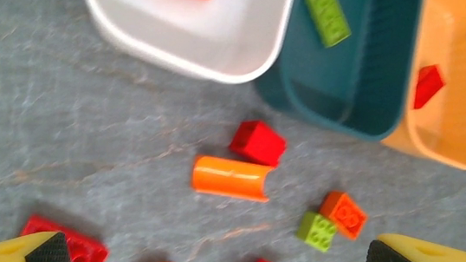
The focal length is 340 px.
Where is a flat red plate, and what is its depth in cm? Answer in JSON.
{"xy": [80, 249], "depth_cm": 25.9}
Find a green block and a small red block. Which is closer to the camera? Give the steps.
Green block: at (317, 232), depth ~ 36.0 cm
Small red block: at (256, 141), depth ~ 31.5 cm
Comparison: 31.5 < 36.0
Closer: small red block
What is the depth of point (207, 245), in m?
0.325
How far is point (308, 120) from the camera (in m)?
0.314
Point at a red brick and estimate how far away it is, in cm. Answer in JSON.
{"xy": [428, 85], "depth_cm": 43.5}
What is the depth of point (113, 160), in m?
0.290
